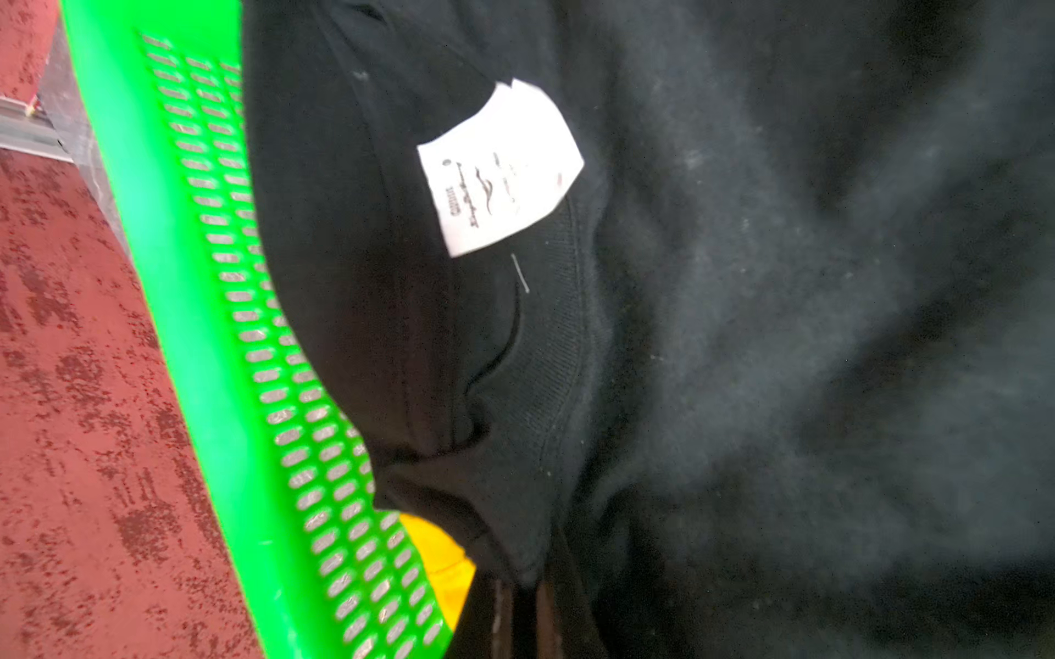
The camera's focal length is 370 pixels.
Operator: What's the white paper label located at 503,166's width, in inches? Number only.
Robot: 1.8
